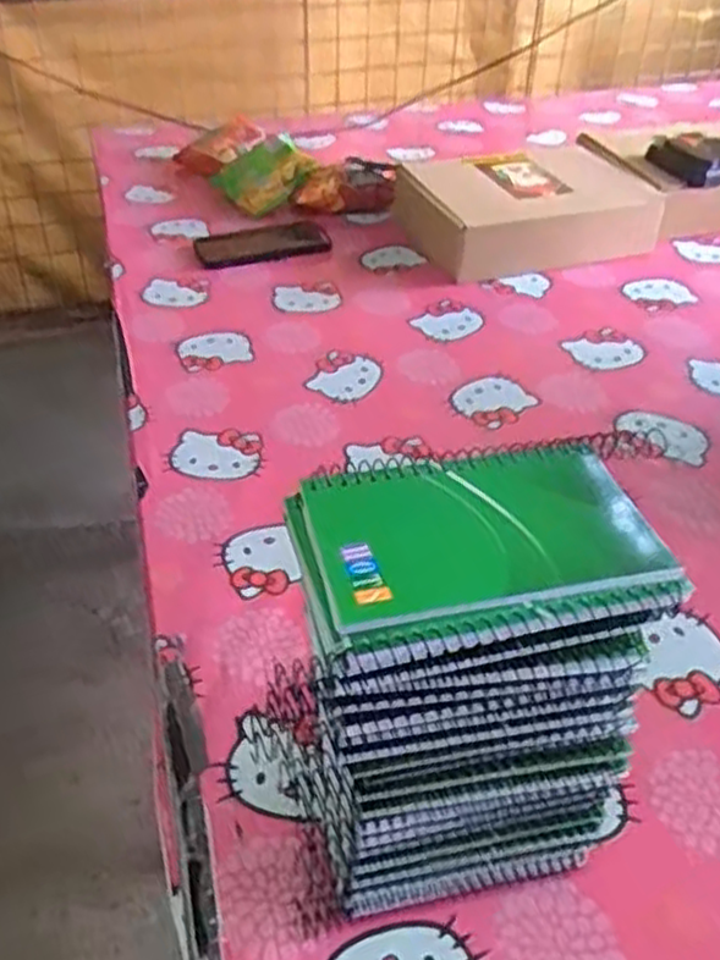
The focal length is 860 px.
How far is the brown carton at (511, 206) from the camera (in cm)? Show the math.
Edges: (399, 226), (662, 195)
True size ≈ 33.1 cm
Apparent size = √((662 - 399)² + (226 - 195)²) = 265 px
Depth = focal length × true size / apparent size = 860 × 33.1 / 265 = 107.4 cm
